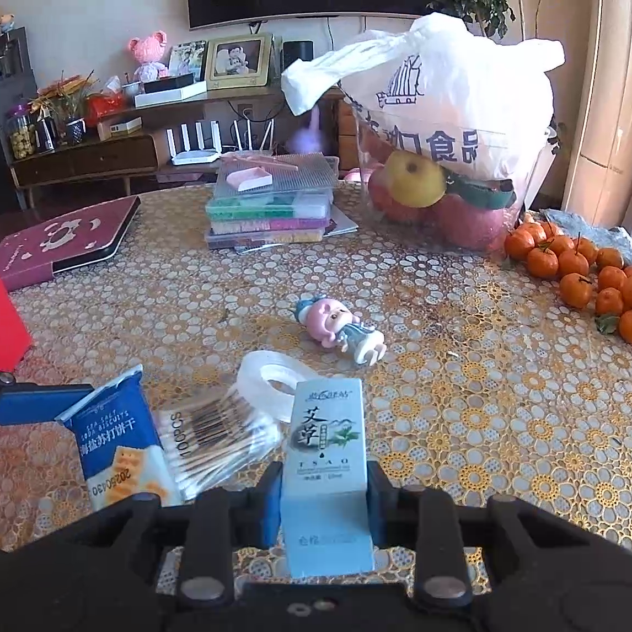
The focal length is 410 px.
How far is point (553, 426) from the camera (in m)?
0.258
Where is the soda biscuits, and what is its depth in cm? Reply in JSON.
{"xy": [119, 439], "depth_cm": 15.6}
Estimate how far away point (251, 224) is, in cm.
40.9
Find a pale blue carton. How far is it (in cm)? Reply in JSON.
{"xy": [326, 477], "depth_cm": 12.6}
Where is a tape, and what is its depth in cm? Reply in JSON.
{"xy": [274, 384], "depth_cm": 25.4}
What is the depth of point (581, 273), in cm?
36.3
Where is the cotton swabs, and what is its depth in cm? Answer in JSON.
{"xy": [219, 439], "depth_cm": 22.7}
